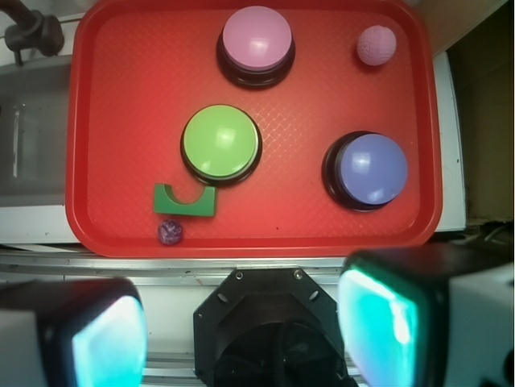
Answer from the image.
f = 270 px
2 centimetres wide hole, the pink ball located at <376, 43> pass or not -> no
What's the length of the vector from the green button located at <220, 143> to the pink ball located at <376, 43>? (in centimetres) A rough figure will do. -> around 20 centimetres
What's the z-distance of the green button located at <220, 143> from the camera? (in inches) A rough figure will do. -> around 10 inches
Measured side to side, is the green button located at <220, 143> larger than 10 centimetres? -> no
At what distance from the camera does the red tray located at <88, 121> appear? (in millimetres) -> around 301 millimetres
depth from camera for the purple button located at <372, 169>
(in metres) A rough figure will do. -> around 0.26 metres
